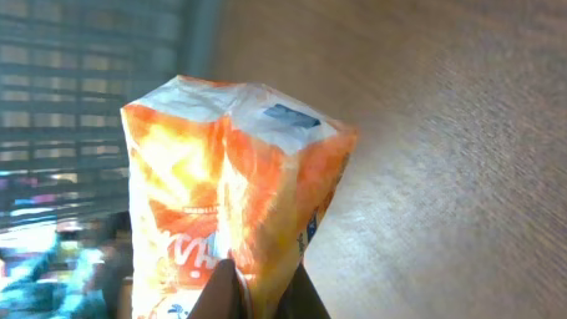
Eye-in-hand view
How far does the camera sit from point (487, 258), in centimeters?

Estimated at 17.2 cm.

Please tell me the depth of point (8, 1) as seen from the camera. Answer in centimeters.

About 32.1 cm from the camera.

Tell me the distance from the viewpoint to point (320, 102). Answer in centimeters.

The camera is 26.9 cm from point (320, 102).

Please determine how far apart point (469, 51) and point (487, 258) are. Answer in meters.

0.086 m

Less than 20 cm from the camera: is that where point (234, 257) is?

yes

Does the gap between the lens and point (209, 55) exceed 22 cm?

yes

